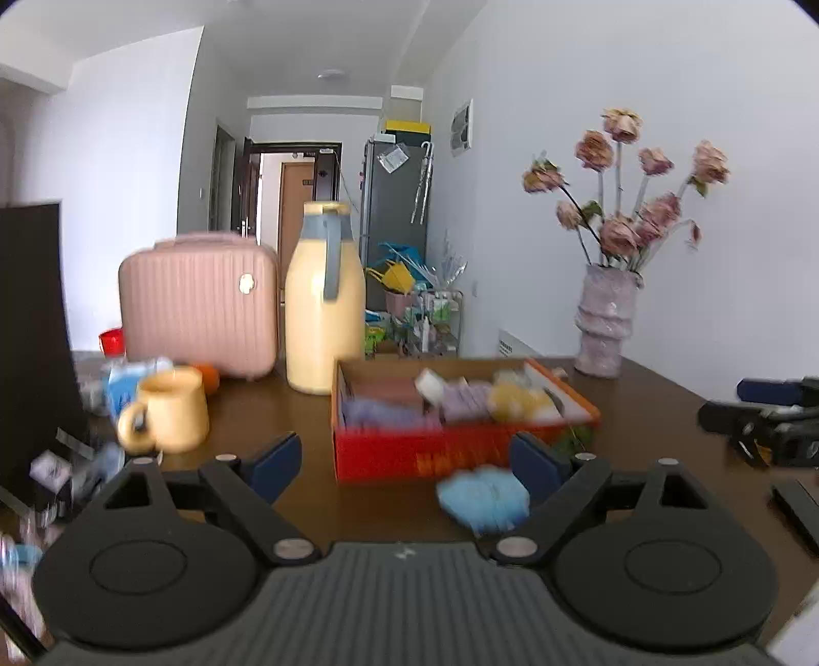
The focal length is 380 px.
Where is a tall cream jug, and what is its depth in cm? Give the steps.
Location: (324, 303)
Opposite edges: (324, 201), (324, 395)
Apparent span = 395 - 201 = 194 px
Physical span ~ 31.8 cm
Distance from the camera = focal length * physical span / apparent span = 380 * 31.8 / 194 = 62.3 cm
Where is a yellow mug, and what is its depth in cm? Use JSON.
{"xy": [172, 410], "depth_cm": 40.6}
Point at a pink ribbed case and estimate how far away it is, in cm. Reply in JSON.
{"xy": [200, 303], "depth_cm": 58.4}
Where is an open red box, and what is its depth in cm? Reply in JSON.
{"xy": [389, 454], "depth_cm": 39.6}
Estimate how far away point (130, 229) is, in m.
2.255
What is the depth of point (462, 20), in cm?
196.7
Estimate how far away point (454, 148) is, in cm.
242.0
